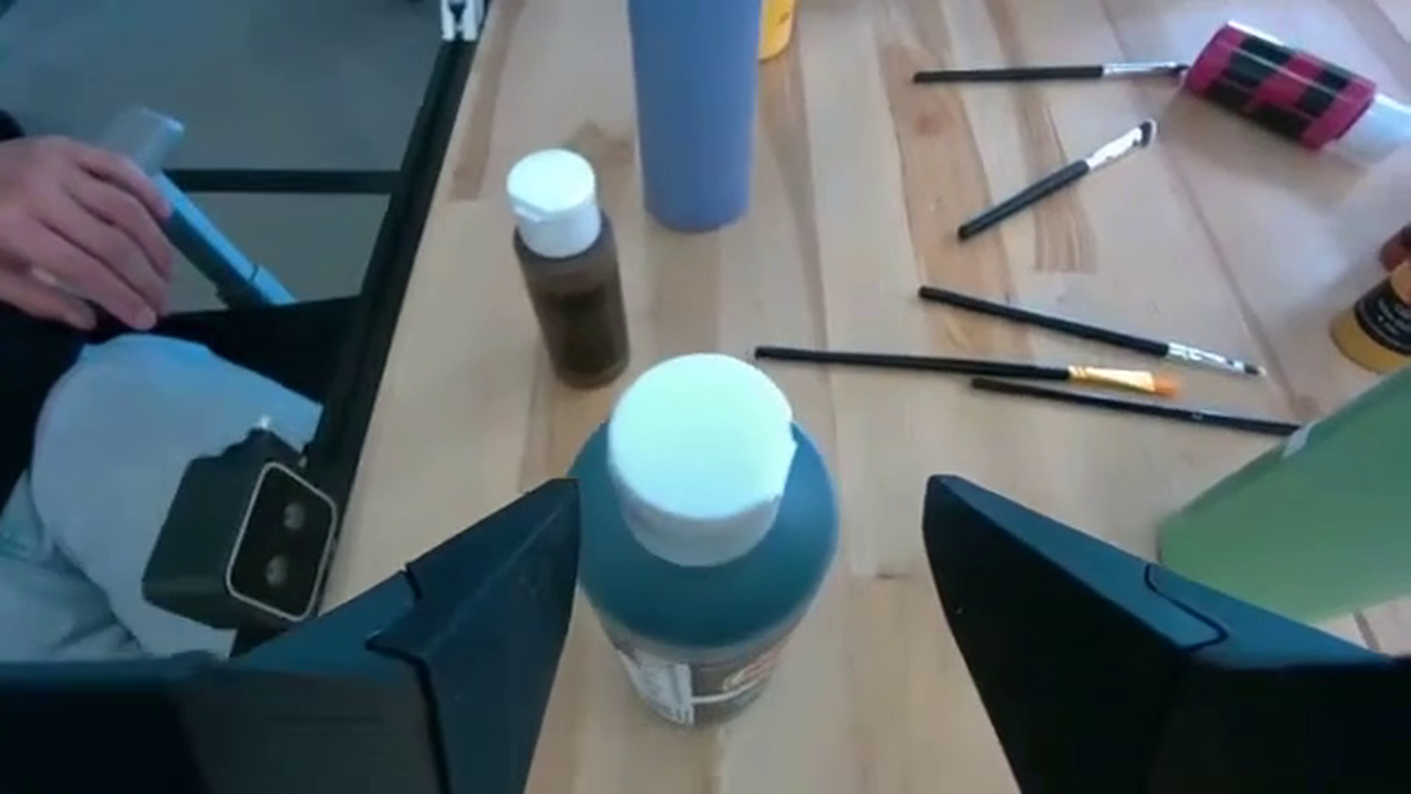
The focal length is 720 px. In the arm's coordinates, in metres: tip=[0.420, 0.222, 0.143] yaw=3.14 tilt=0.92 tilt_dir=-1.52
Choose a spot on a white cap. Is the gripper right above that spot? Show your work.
White cap: at (699, 532)
Where the gripper would land: (771, 512)
Offset right in the picture ≈ -0.011 m
Offset up in the picture ≈ -0.006 m
Picture right, in the arm's axes = (cos(yaw), sin(yaw)) = (cos(3.14), sin(3.14)) = (-1.000, 0.002)
Picture up, in the arm's axes = (-sin(yaw), cos(yaw)) = (-0.002, -1.000)
Move = offset right × picture right + offset up × picture up = -0.011 × (-1.000, 0.002) + (-0.006) × (-0.002, -1.000) = (0.011, 0.006) m
Goal = tip + move = (0.420, 0.222) + (0.011, 0.006) = (0.431, 0.228) m
Length of the move = √(0.011² + 0.006²) = 0.013 m
Lined up (within 0.02 m)? 0.013 < 0.02, so yes
